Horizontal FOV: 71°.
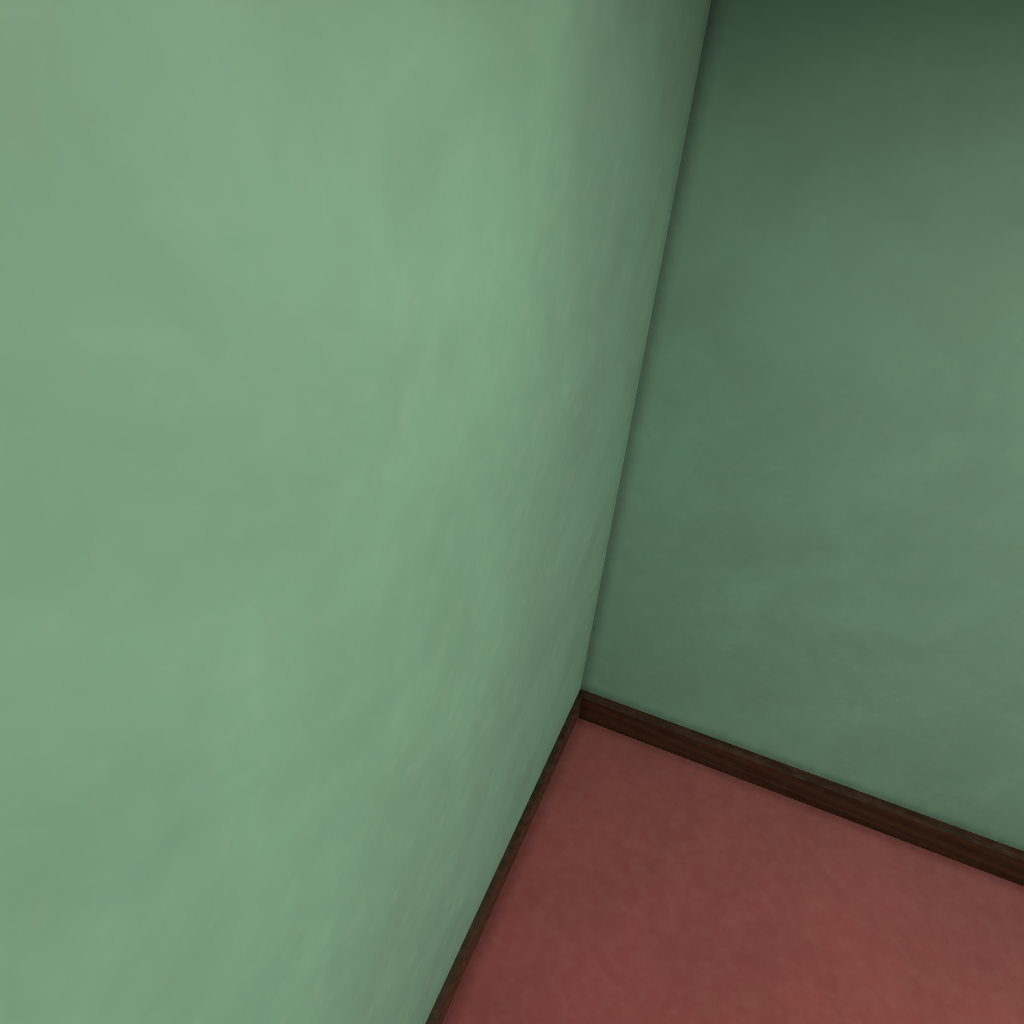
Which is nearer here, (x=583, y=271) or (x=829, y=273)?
(x=583, y=271)

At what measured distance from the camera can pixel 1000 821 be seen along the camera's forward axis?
7.501 ft

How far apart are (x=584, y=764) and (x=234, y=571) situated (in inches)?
88.07

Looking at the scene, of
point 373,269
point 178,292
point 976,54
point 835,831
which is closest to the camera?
point 178,292

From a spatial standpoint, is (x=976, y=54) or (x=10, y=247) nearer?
(x=10, y=247)

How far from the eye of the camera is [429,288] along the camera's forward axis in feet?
2.42

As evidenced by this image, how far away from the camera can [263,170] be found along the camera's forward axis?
0.48 m

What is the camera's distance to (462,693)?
126.7 centimetres

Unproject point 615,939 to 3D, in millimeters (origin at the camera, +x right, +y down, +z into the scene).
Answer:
(300, 1237, 2088)

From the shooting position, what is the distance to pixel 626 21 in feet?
3.53

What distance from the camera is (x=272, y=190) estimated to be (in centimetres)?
49.2

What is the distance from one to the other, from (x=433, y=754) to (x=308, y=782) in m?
0.43

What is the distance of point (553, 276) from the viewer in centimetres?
109.2

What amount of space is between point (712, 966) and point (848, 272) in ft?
6.23

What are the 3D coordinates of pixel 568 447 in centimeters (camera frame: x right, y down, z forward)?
(11.6, -13.3, 148.5)

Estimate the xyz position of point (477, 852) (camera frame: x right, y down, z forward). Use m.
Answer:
(-0.085, 0.843, 1.786)

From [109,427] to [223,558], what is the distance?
157 millimetres

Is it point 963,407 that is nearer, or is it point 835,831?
point 963,407

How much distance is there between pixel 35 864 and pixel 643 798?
90.08 inches

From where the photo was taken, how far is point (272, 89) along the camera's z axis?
0.47 m

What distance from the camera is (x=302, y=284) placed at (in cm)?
55.0

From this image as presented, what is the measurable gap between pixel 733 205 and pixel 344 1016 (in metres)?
1.83

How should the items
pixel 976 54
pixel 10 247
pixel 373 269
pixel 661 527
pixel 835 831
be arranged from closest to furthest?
pixel 10 247, pixel 373 269, pixel 976 54, pixel 661 527, pixel 835 831
